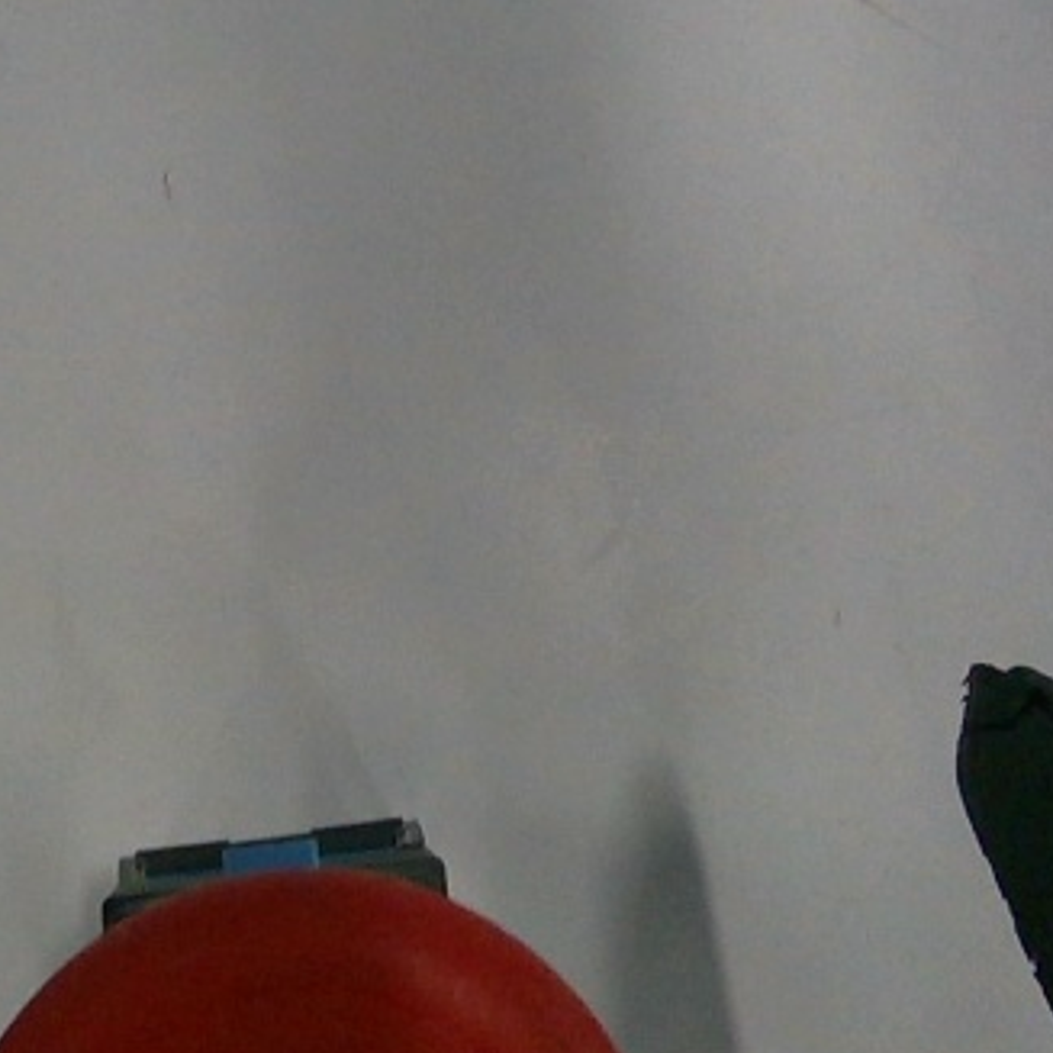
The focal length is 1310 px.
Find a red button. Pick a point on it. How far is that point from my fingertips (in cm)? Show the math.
Where the fingertips would meet: pixel (446, 724), depth ≈ 10.0 cm
Red button: pixel (307, 1035), depth ≈ 6.7 cm
Ahead = object depth − fingertip depth = 6.7 − 10.0 = -3.3 cm
Right of the fingertips ≈ -1.0 cm
Down from the fingertips ≈ 0.9 cm
Straight-line distance = √(ahead² + right² + down²) = √((-3.3)² + (-1.0)² + 0.9²) = 3.6 cm
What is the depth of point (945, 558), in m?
0.141
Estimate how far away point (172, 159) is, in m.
0.156
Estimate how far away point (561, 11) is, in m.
0.165
